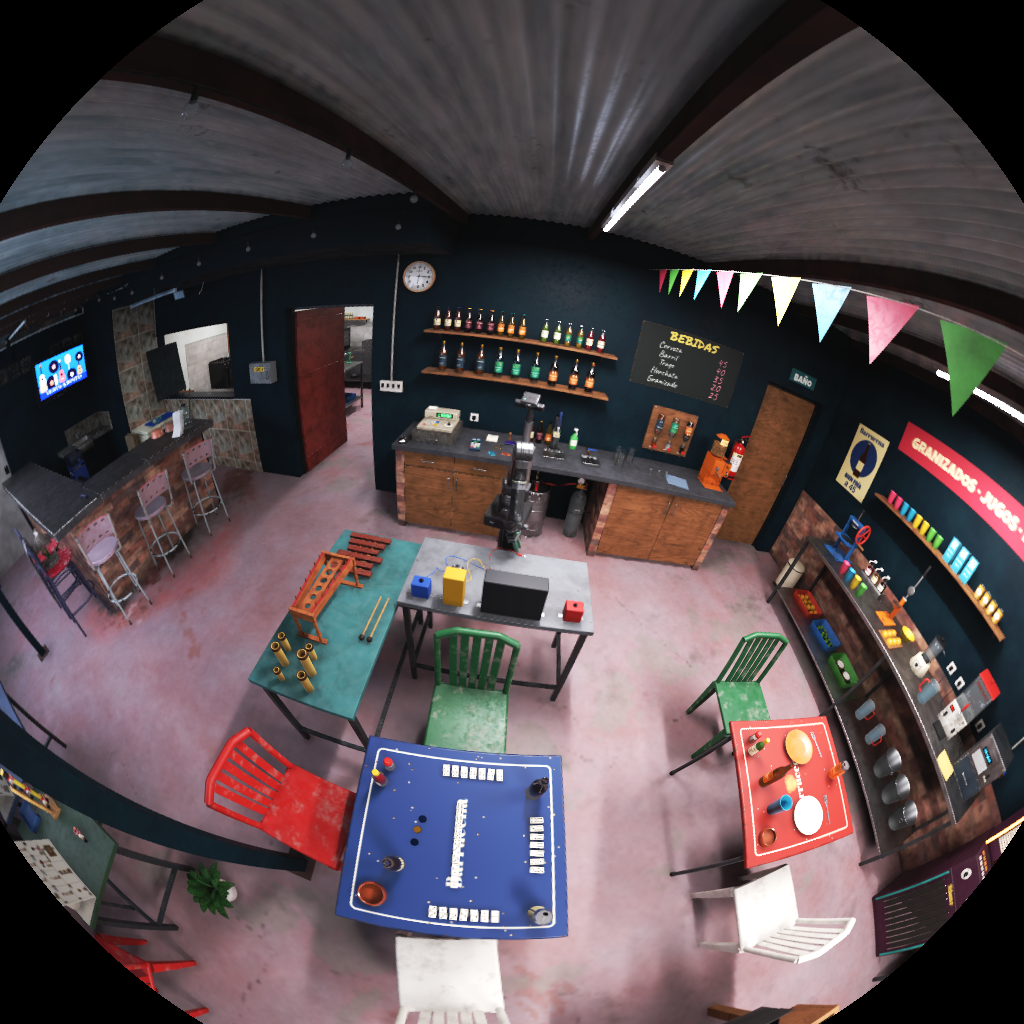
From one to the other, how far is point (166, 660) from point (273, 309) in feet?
11.534

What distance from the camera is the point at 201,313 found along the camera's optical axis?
279.6 cm

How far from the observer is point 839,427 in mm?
2828

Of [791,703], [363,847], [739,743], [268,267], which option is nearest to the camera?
[363,847]

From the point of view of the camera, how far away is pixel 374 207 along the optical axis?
1.741m

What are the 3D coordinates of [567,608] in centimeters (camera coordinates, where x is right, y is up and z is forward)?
(27.0, -47.0, 169.8)

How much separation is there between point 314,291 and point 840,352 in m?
5.619

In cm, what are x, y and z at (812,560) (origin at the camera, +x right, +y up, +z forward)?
(348.6, -56.3, 313.4)

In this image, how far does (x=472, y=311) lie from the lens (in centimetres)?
287.5

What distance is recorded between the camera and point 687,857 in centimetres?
122.0

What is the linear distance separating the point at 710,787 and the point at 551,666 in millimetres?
1462

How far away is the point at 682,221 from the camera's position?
1485 mm

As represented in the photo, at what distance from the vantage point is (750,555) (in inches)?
153.40

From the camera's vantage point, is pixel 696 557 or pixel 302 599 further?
pixel 696 557

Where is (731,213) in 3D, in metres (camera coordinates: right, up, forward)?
(1.051, 1.429, 1.069)

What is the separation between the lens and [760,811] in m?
0.921

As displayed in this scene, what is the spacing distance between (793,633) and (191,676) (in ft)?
17.586

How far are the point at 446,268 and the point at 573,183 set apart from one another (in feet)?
5.500

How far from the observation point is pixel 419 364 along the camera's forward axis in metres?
3.178

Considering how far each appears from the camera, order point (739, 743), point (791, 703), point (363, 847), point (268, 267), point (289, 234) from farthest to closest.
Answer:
1. point (268, 267)
2. point (791, 703)
3. point (289, 234)
4. point (739, 743)
5. point (363, 847)

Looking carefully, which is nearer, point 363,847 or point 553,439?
point 363,847

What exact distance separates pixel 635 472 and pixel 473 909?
328.0 centimetres

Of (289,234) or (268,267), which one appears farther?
(268,267)
